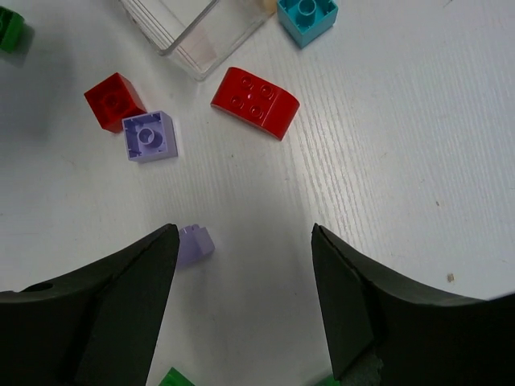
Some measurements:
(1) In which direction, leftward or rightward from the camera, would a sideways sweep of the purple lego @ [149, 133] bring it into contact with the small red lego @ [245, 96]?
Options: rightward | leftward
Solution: rightward
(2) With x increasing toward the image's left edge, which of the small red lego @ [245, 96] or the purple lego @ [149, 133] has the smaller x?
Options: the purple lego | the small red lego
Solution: the small red lego
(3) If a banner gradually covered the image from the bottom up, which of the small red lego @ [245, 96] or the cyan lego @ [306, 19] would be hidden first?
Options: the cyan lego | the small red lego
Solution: the small red lego
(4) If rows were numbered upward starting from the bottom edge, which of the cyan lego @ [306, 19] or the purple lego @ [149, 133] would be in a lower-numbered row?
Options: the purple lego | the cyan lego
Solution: the purple lego
